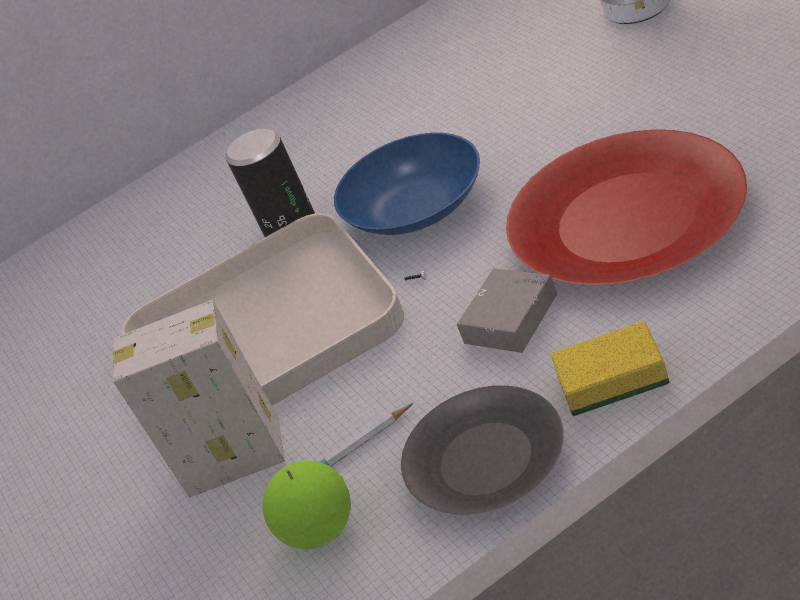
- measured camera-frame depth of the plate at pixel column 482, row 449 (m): 1.14
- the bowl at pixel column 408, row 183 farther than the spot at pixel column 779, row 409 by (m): 0.69
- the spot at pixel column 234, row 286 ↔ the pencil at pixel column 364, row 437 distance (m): 0.33
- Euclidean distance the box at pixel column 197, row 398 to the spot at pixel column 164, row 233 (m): 0.48
